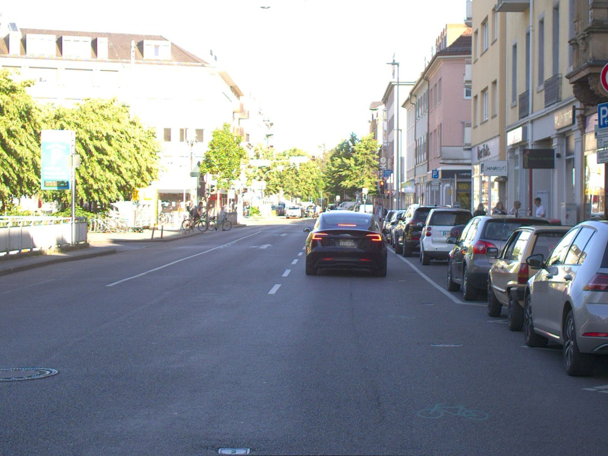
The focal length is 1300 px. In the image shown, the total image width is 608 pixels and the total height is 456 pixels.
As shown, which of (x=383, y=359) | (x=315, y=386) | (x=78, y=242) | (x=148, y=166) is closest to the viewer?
(x=315, y=386)

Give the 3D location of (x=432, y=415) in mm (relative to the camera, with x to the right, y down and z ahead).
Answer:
(945, 1368, 9573)

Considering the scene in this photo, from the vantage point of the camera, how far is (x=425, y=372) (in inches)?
465

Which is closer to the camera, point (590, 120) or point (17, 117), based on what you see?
point (590, 120)

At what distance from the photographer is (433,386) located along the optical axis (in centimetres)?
1095

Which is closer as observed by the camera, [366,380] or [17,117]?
[366,380]

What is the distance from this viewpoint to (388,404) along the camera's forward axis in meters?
9.89

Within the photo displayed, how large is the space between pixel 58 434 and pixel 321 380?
325 cm

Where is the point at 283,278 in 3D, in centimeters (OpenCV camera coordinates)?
(-41, 100, 2606)

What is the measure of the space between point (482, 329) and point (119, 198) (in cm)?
5379

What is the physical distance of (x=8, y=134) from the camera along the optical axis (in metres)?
56.8

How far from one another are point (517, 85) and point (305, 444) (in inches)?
1828

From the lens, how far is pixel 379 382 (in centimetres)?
1116

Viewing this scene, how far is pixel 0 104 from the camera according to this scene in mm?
55707

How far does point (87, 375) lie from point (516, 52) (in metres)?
44.2

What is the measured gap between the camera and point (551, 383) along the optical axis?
1125cm

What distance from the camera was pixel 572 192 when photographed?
39.2 meters

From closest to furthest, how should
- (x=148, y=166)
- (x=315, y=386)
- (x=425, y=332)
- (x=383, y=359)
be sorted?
(x=315, y=386)
(x=383, y=359)
(x=425, y=332)
(x=148, y=166)

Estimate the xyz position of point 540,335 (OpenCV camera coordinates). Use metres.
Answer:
(2.63, 1.18, 14.48)

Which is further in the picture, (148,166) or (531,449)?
(148,166)

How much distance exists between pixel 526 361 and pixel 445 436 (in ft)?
14.8

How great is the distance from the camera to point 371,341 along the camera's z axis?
570 inches

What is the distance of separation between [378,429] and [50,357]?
4715mm
